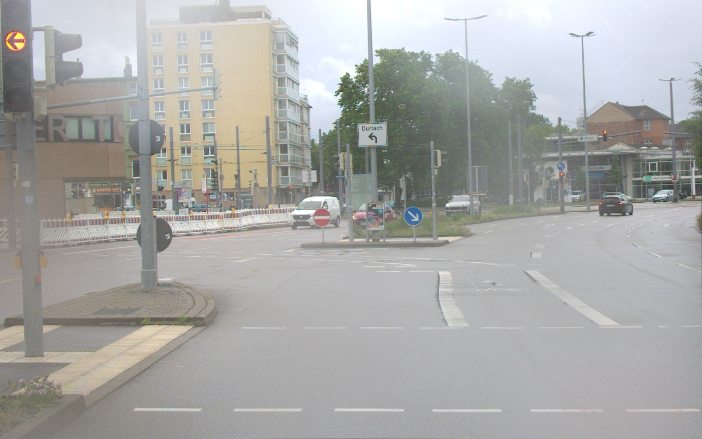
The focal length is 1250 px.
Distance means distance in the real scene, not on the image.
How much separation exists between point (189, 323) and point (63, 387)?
15.9ft

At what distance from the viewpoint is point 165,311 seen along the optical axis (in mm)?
15971

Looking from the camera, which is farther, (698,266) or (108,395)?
(698,266)

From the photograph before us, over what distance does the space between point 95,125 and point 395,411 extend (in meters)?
57.0

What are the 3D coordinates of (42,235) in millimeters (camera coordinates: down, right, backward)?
(775, -11702, -47868)

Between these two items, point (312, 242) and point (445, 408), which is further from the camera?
point (312, 242)

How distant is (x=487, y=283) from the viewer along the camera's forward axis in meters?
22.7

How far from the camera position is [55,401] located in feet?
28.3

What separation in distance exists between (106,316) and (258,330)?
197cm

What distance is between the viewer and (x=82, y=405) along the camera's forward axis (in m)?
8.87

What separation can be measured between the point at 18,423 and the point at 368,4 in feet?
109

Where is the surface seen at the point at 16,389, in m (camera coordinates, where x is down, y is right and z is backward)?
(1.39, -2.67, -10.06)

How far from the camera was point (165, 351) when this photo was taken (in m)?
12.8

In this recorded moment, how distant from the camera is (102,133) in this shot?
64.4 meters

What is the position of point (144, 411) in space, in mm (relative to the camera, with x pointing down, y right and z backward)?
(1420, -1487, -9112)

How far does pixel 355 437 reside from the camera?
8088mm

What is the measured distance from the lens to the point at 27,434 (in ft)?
25.1

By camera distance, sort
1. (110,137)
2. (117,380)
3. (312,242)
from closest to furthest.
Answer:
(117,380) < (312,242) < (110,137)

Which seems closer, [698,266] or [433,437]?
[433,437]

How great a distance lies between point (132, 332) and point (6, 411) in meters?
6.15

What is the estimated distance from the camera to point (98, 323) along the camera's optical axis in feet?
49.7

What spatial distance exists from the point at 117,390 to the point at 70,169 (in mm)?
54285

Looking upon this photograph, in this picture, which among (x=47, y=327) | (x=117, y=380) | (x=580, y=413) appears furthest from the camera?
(x=47, y=327)
